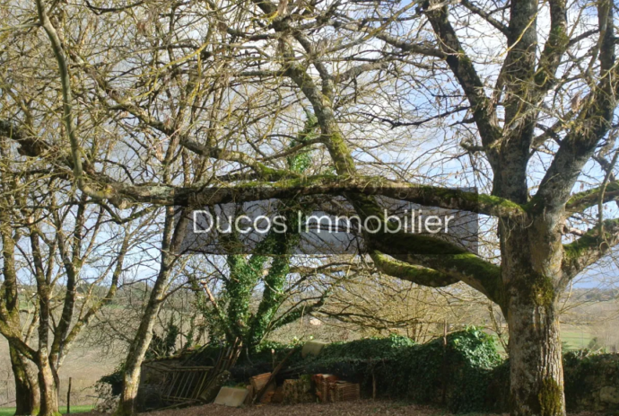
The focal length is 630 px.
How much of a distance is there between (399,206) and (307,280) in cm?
743

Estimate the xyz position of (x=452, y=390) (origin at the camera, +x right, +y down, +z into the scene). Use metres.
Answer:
(2.72, 3.46, 11.90)

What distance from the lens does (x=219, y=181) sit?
279 inches

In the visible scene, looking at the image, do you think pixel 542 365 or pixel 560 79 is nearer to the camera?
pixel 560 79

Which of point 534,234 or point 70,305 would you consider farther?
point 70,305

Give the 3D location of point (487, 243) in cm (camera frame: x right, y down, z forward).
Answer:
(231, 46, 815)

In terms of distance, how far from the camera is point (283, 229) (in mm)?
12817

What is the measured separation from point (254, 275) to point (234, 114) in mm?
9718

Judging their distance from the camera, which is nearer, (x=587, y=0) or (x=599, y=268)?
(x=587, y=0)

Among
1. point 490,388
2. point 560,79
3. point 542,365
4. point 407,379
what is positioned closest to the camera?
point 560,79

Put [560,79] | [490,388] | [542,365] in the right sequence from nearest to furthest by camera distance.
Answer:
[560,79] → [542,365] → [490,388]

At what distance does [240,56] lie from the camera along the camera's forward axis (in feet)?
21.6

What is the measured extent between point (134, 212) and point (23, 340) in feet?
22.4

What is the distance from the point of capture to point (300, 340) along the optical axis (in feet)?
57.7

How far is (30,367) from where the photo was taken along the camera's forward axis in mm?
16167

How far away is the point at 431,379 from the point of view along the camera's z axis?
1266 cm

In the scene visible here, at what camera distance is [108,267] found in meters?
14.0

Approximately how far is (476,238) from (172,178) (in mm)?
5762

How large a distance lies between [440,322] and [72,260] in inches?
379

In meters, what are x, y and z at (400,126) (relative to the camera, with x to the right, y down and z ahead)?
(1.28, -1.14, 8.88)

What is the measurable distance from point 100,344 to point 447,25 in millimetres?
15946

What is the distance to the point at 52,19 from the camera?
20.3 ft

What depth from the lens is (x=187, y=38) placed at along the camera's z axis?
7690 millimetres
